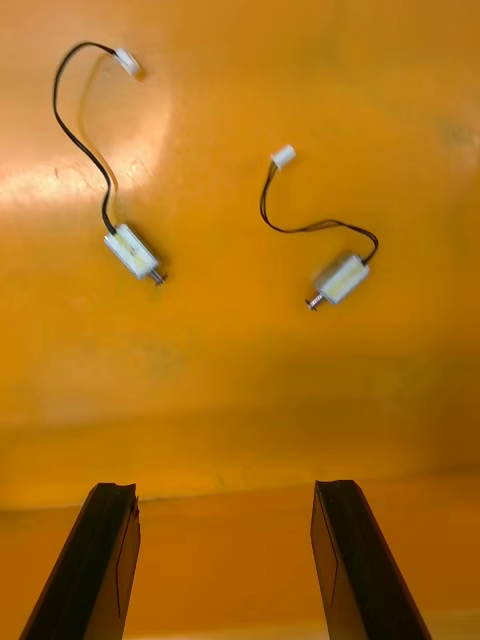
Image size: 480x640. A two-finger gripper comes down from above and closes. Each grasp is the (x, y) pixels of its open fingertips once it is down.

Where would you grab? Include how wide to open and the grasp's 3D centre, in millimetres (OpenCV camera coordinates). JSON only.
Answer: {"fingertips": [[305, 255], [356, 305]], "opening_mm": 33, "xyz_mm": [43, -12, 168]}

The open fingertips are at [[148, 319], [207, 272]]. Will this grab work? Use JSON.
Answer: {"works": false, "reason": "misses"}

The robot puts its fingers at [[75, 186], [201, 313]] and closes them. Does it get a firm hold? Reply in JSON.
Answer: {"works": true}

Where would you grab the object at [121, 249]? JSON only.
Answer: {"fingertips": [[111, 278], [172, 228]]}

